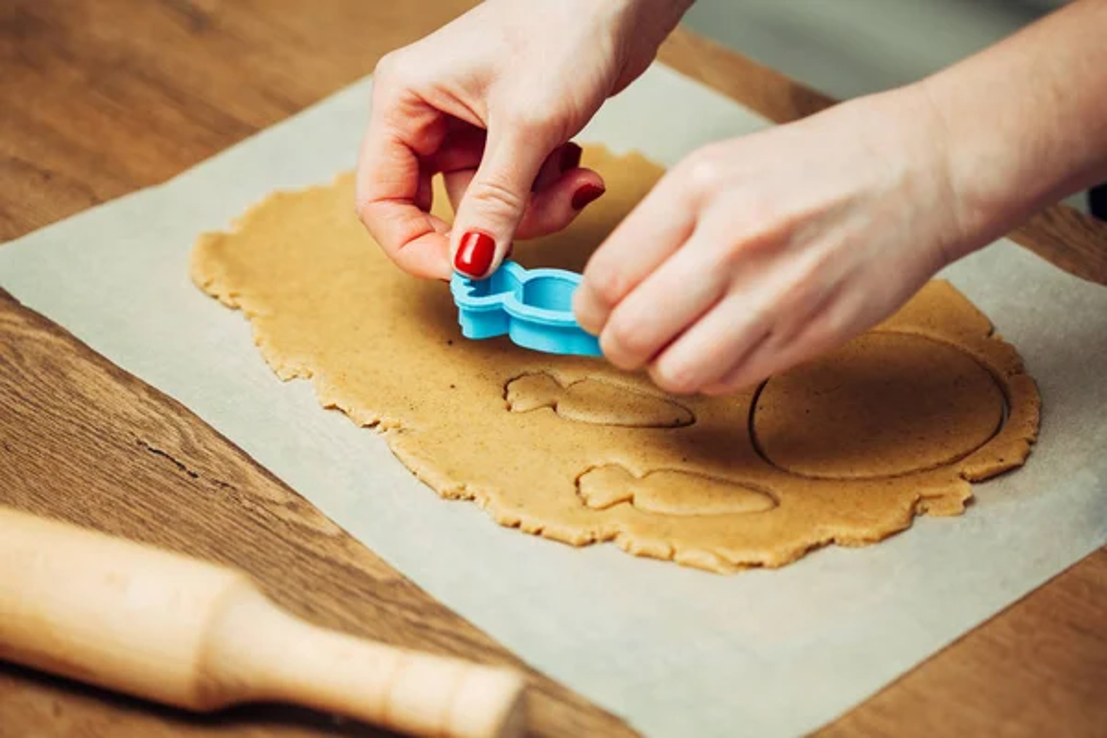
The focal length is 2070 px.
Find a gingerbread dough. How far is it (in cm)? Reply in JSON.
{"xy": [620, 421], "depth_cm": 76.4}
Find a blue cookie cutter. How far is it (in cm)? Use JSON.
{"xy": [524, 309], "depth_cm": 72.4}
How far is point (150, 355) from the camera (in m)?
0.795
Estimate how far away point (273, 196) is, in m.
0.877
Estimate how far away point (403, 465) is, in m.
0.749
